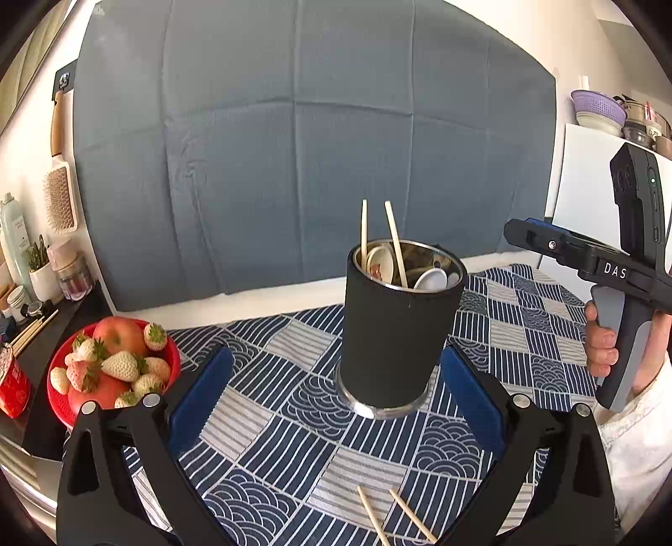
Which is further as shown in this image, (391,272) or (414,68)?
(414,68)

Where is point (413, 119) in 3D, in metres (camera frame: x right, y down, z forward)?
(0.138, -0.269, 0.380)

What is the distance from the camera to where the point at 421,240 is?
20.11 inches

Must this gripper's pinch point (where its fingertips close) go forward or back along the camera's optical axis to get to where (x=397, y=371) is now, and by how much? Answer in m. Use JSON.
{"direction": "forward", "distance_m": 0.087}

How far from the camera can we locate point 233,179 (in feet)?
1.132

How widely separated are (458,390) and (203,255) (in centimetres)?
40.4

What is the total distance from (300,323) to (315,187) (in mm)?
211

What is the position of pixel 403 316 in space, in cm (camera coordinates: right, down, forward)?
(5.1, 3.2, 18.5)

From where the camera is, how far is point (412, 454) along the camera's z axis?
20.4 centimetres

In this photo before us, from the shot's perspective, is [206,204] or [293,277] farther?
[293,277]

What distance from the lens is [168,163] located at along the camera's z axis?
0.298 meters

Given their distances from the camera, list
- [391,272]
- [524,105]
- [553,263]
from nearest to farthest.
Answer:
1. [391,272]
2. [524,105]
3. [553,263]

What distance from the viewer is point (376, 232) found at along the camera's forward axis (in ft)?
1.529

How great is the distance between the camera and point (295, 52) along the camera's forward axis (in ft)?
0.906

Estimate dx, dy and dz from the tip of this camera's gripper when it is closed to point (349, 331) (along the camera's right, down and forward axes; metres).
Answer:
(0.014, 0.018, 0.102)

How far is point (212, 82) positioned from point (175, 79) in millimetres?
60

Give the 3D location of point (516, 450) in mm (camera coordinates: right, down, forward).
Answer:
(48, 47, 44)

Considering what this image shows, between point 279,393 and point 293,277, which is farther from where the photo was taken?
point 293,277

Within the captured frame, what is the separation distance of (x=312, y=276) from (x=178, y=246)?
0.802 feet

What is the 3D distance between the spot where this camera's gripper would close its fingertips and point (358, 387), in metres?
0.145

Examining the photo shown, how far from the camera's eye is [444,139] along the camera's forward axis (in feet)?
1.363

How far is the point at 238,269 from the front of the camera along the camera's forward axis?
416 millimetres

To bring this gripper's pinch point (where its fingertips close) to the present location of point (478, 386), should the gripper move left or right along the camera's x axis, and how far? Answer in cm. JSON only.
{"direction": "right", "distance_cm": 5.1}

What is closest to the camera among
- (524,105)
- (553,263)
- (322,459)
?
(322,459)

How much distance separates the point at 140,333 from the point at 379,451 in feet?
0.933

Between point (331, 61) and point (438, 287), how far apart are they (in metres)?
0.359

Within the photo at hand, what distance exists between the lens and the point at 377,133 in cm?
37.6
